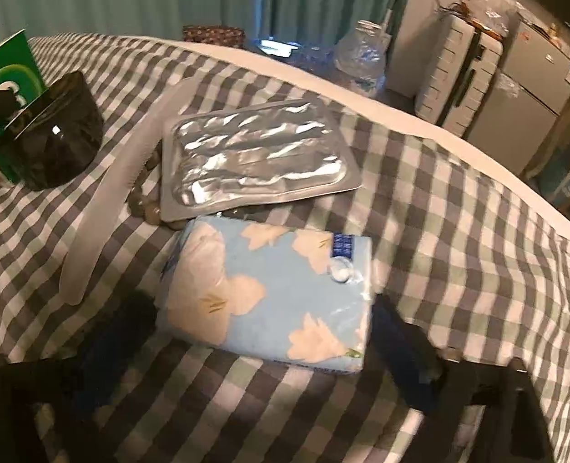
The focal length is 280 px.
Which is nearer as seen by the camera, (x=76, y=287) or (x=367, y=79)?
(x=76, y=287)

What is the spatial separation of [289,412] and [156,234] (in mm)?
91

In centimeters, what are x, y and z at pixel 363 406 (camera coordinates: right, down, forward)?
(3.0, 6.4, 8.5)

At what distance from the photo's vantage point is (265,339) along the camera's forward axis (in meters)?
0.09

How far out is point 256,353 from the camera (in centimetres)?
8.5

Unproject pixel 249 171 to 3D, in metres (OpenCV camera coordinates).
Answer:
(-0.016, -0.027, 0.124)

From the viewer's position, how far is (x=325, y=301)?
0.09 m

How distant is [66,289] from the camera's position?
94 millimetres

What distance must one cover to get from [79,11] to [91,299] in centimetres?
101.9

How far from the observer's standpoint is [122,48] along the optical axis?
0.18 metres

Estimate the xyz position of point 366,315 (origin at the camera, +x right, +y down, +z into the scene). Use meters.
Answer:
(0.028, 0.029, 0.090)

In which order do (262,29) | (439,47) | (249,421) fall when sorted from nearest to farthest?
(249,421) → (439,47) → (262,29)

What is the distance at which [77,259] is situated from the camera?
102 millimetres

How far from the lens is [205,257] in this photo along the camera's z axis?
9.6cm

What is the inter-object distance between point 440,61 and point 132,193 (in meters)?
1.30

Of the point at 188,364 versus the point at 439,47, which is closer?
the point at 188,364

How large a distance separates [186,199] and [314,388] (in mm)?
92

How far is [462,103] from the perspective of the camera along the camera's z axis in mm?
989

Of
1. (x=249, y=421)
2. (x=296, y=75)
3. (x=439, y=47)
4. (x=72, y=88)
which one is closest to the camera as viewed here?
(x=249, y=421)

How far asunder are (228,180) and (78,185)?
8.8cm

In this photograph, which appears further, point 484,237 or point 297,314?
point 484,237

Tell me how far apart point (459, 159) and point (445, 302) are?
88mm

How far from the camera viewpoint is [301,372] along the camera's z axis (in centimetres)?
9.0
